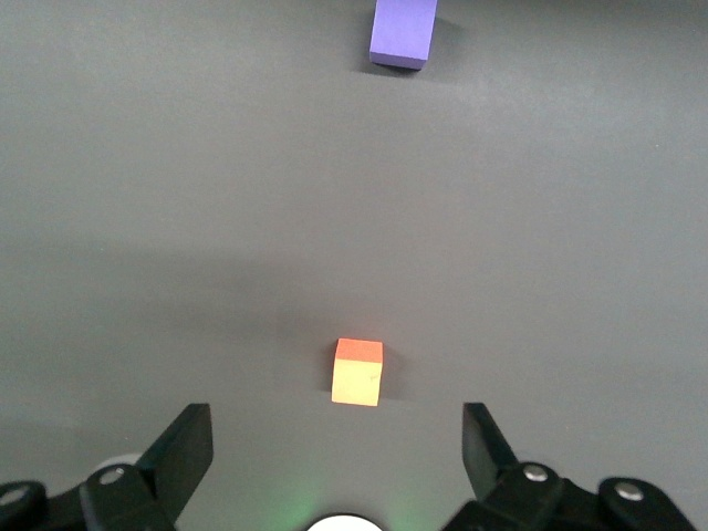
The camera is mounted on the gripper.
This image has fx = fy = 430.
<question>Width across the orange block located at [358, 372], please. Use millimeters.</question>
<answer>60 millimeters.</answer>
<question>How do the purple block located at [401, 31] and the orange block located at [358, 372] compare, which is closer to the camera?</question>
<answer>The purple block.</answer>
